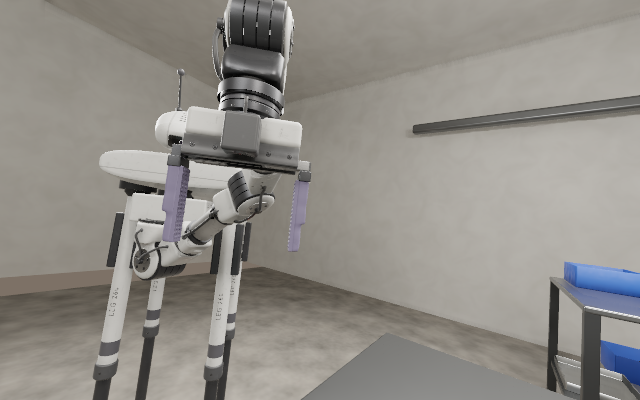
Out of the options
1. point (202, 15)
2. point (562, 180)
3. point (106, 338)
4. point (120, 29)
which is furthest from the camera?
point (120, 29)

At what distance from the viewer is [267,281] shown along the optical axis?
5012mm

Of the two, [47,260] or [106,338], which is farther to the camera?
[47,260]

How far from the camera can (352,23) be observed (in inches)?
147.97

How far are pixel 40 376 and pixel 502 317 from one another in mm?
4824

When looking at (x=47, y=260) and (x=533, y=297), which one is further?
(x=47, y=260)

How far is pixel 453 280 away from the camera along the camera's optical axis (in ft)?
12.916

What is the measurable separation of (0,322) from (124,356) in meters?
1.493

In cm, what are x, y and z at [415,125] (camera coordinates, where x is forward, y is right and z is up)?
(427.7, 159.1, 124.1)

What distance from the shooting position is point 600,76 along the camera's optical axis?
3.263m

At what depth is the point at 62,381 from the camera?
1.785 metres

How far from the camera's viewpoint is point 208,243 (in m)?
0.682

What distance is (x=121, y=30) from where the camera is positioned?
4.449 m

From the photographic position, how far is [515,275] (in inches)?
138.28

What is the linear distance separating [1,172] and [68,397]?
3926 millimetres

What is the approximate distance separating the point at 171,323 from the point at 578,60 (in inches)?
237.15

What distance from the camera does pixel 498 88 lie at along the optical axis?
12.799 ft

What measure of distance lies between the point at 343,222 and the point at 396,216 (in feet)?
3.593

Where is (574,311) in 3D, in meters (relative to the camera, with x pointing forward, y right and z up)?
(3.142, 3.116, -1.365)

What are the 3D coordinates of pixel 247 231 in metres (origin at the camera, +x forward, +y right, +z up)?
(1.118, -0.316, -0.137)

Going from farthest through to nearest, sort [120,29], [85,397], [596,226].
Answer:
[120,29] > [596,226] > [85,397]

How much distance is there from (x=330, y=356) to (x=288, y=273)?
349.9 cm
